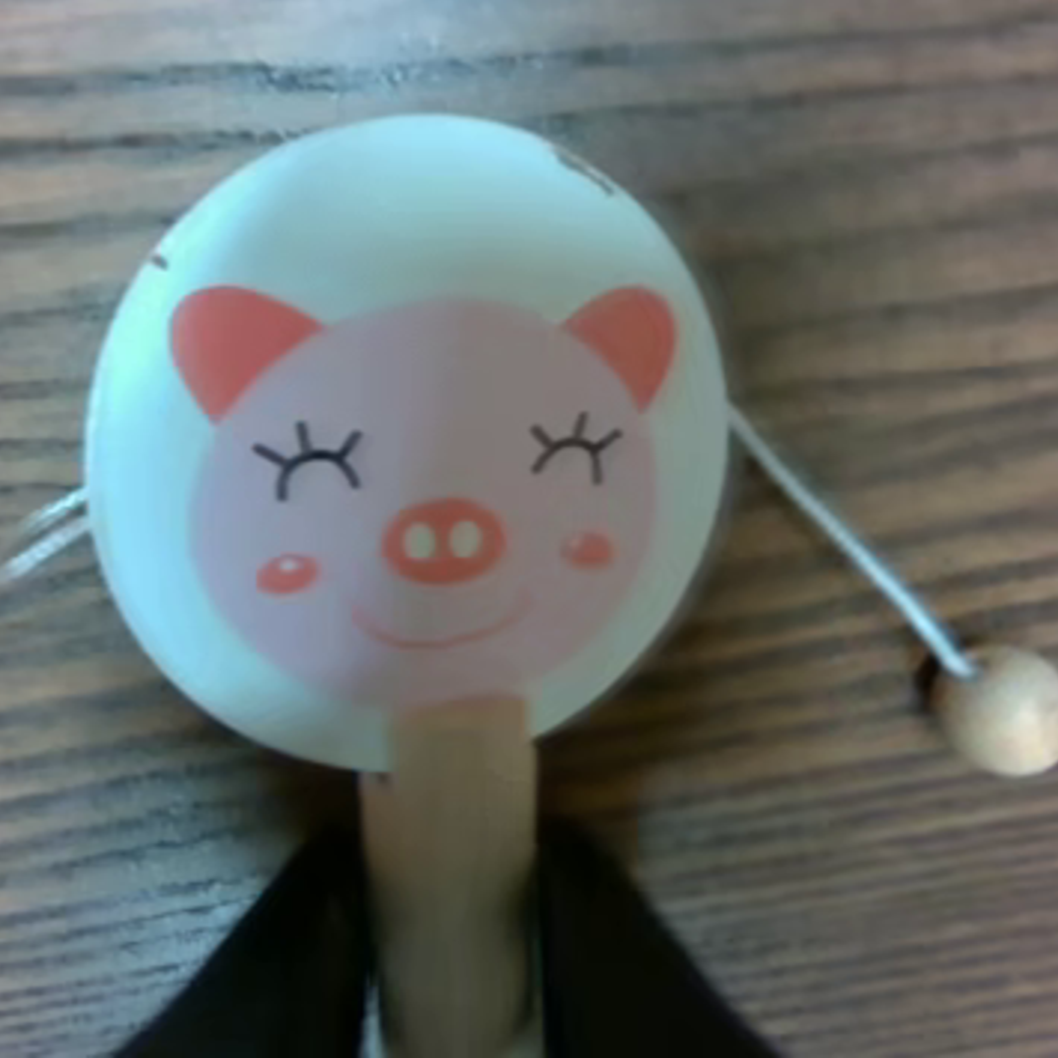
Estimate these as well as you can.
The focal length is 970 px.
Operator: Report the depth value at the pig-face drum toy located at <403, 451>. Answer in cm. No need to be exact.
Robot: 7
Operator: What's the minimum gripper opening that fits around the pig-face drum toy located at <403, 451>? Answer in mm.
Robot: 49
